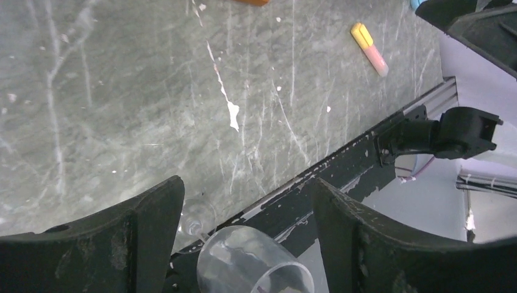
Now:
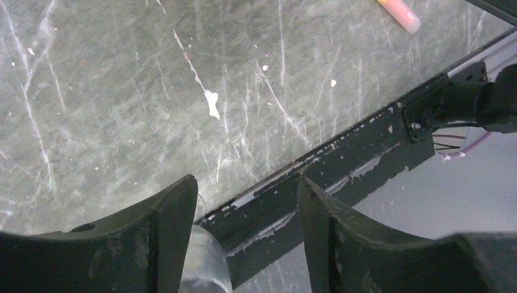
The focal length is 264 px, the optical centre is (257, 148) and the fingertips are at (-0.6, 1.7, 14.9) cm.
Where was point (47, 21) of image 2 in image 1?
[89, 11]
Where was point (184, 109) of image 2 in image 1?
[208, 118]
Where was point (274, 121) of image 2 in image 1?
[282, 137]
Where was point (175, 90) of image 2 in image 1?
[202, 98]
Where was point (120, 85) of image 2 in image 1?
[151, 86]
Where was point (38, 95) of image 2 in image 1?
[64, 85]
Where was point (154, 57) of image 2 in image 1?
[187, 63]
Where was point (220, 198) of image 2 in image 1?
[231, 210]
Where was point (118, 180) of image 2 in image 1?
[135, 187]
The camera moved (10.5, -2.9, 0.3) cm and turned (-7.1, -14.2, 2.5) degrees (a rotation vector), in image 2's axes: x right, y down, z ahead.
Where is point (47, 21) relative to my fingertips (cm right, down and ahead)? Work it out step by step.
Match in image 1: (89, 11)
Lens distortion: small
With the camera's turn undone = (89, 11) rotated by (7.1, 14.2, -2.5) degrees = (156, -8)
Parallax in x = 156 - 47 = 109 px
Pixels from centre = 156 - 257 = -101 px
Depth = (focal length * move right - pixels from centre * move ahead) / parallax = (264 * 10.5 - (-101) * 0.3) / 109 = (2772 - (-30.3)) / 109 = 2802.3 / 109 = 25.7 cm
Right of the camera ≈ -20.7 cm
Down from the camera ≈ -12.5 cm
Offset = (right, down, depth) - fingertips = (-20.7, -12.5, 25.7) - (-0.6, 1.7, 14.9) = (-20.1, -14.2, 10.8) cm
Between the fingers? no
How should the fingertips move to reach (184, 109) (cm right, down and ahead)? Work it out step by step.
Match in image 1: (208, 118)
Lens distortion: small
With the camera's turn undone = (208, 118) rotated by (7.1, 14.2, -2.5) degrees = (272, 86)
Parallax in x = 272 - 184 = 88 px
Pixels from centre = 272 - 257 = 15 px
Depth = (focal length * move right - pixels from centre * move ahead) / parallax = (264 * 10.5 - 15 * 0.3) / 88 = (2772 - 4.5) / 88 = 2767.5 / 88 = 31.4 cm
Right of the camera = (x - centre x) * depth / focal length = (184 - 257) * 31.4 / 264 = -8.7 cm
Down from the camera = (y - centre y) * depth / focal length = (109 - 148) * 31.4 / 264 = -4.6 cm
Offset = (right, down, depth) - fingertips = (-8.7, -4.6, 31.4) - (-0.6, 1.7, 14.9) = (-8.1, -6.3, 16.5) cm
Between the fingers? no
